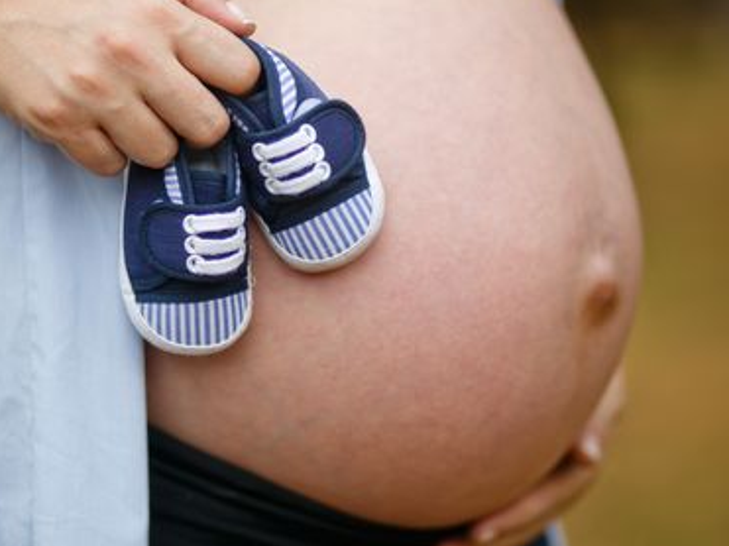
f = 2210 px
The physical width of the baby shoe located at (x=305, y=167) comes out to 50 mm.
